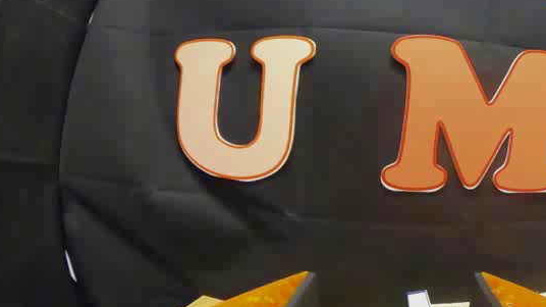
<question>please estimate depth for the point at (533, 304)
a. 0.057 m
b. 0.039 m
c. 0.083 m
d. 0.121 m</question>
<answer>c</answer>
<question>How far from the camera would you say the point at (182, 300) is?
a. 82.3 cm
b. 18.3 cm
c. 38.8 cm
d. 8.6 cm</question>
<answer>a</answer>
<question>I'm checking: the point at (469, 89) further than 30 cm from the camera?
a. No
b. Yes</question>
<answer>b</answer>
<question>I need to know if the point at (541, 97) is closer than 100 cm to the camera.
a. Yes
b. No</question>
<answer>a</answer>
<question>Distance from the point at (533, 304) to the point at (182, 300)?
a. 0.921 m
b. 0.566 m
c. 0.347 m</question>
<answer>a</answer>
